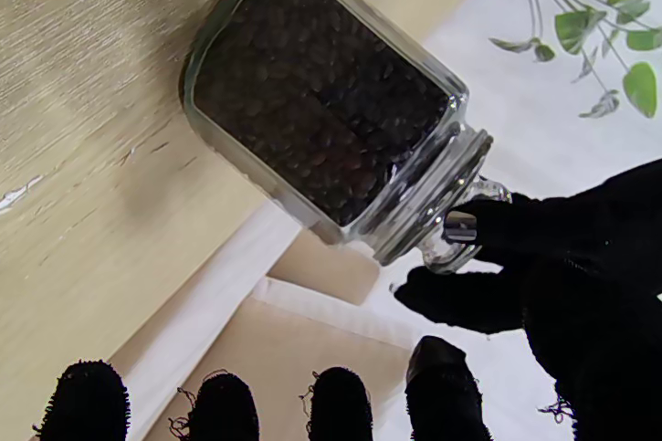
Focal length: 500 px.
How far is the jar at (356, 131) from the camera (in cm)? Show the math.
Real size ≈ 15.0 cm
Opposite edges: (210, 12), (449, 206)
Size in the image = √((449 − 210)² + (206 − 12)²) = 308 px
Depth = focal length × real size ÷ size in the image = 500 × 15.0 ÷ 308 = 24.4 cm
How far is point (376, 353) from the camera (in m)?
0.593
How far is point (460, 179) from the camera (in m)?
0.255
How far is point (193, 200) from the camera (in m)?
0.408
